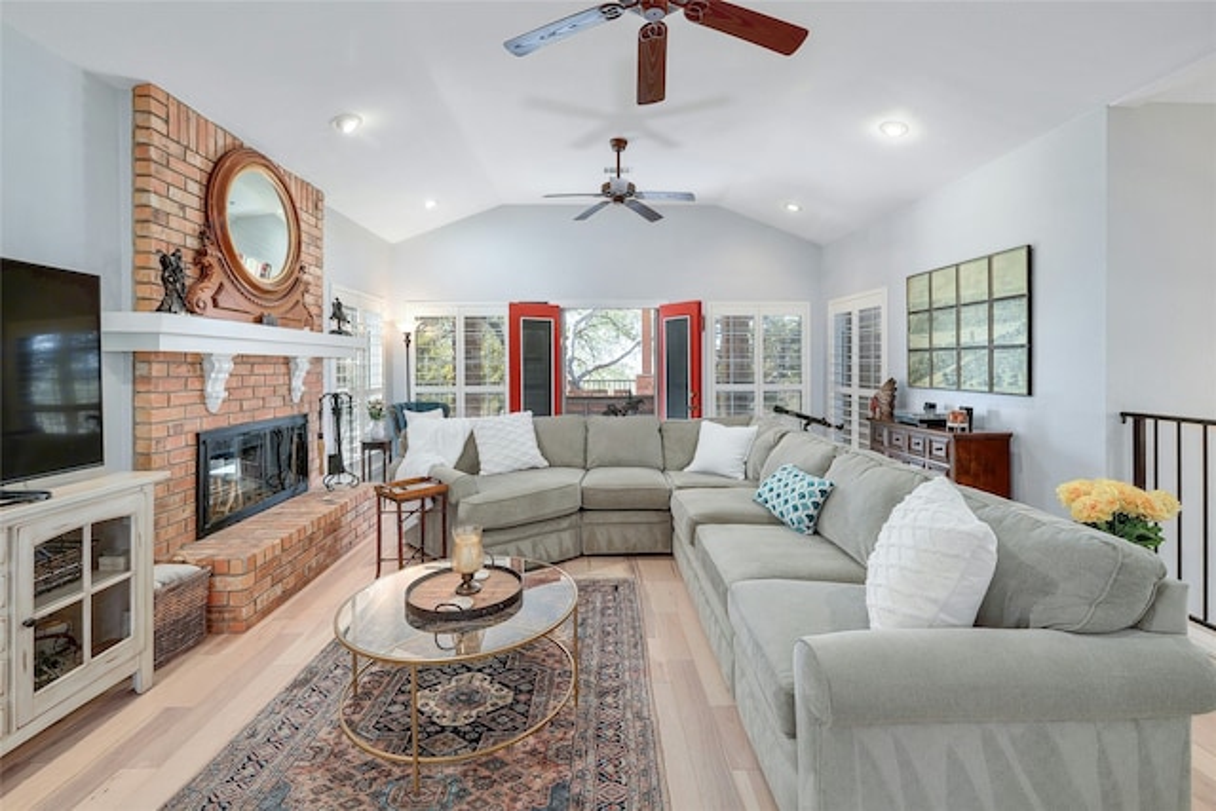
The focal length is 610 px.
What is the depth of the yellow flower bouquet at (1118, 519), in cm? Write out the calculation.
Opposite edges: (1057, 486), (1163, 527)
Actual span: about 32.5 cm
Span in pixels = sqrt((1163 - 1057)^2 + (527 - 486)^2) = 114 px
Depth = focal length * actual span / span in pixels = 610 * 32.5 / 114 = 173.9 cm
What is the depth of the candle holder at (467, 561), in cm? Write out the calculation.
Opposite edges: (467, 526), (467, 595)
Actual span: about 25.6 cm
Span in pixels = 595 - 526 = 69 px
Depth = focal length * actual span / span in pixels = 610 * 25.6 / 69 = 226.3 cm
